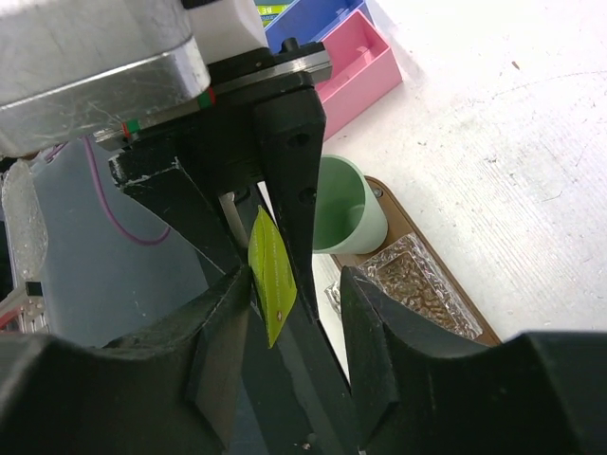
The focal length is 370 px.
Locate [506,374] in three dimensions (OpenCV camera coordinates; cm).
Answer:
(2.0, 1.4, 3.5)

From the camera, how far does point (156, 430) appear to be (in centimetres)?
5.7

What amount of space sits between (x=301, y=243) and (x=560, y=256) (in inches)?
12.95

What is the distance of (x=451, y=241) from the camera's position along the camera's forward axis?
1.358 feet

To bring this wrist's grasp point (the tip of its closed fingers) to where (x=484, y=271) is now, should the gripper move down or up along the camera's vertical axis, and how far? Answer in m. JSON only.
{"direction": "down", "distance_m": 0.029}

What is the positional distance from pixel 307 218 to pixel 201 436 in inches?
3.78

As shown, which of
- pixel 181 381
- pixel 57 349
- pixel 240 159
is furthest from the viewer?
pixel 240 159

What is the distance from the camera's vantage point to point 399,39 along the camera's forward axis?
48.5 centimetres

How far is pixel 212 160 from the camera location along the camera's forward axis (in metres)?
0.128

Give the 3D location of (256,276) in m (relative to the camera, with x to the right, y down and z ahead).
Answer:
(-0.016, 0.018, 0.136)

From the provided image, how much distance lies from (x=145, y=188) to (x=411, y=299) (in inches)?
10.23

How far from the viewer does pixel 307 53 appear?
0.122 m

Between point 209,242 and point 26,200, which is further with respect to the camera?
point 26,200

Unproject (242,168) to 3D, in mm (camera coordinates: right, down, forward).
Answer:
(-22, -21, 136)

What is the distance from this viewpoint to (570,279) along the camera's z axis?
36.0 cm

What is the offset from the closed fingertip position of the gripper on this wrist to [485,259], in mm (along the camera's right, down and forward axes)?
(199, 17, 247)

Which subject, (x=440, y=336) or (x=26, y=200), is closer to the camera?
(x=440, y=336)

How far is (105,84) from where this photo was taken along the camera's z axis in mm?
63

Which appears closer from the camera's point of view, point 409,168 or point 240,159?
point 240,159

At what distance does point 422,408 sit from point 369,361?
1.10 inches

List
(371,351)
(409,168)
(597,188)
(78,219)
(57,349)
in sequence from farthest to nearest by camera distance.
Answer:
(78,219), (409,168), (597,188), (371,351), (57,349)

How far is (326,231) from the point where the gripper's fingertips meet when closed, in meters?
0.266

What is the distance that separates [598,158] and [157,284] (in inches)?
23.38

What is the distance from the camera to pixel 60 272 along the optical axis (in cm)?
70.7

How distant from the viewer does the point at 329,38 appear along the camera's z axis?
0.450 metres

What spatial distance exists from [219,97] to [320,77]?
0.115ft

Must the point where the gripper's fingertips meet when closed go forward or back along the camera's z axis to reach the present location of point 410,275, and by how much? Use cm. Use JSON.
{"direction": "forward", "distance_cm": 17.4}
